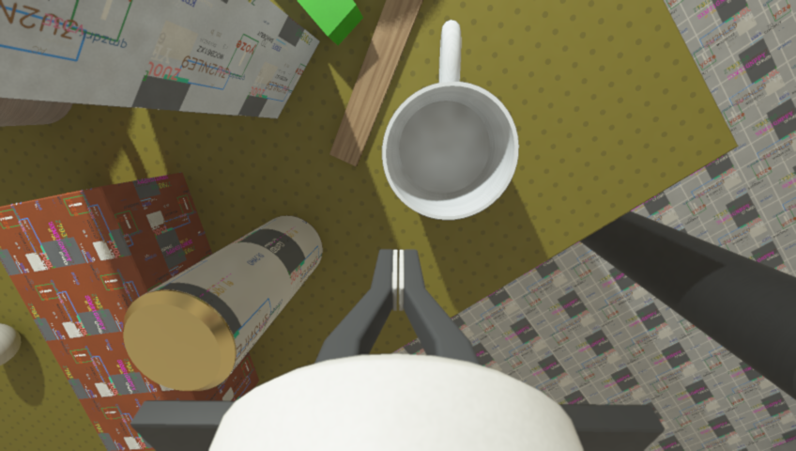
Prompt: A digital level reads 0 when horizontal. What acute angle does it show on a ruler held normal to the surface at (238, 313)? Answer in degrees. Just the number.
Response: 0

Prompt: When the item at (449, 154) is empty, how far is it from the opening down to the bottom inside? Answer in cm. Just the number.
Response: 5.7

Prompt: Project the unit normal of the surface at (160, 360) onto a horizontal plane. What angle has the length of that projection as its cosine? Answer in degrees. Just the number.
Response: 90

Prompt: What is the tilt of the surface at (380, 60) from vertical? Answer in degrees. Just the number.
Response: 90

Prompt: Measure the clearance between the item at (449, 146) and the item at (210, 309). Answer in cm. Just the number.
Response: 8.2

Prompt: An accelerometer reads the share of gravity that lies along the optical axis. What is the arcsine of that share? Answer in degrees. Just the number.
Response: 73

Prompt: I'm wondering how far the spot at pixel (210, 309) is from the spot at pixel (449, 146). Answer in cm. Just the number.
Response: 17.5

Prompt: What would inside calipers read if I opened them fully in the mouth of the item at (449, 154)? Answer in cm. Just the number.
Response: 7.0

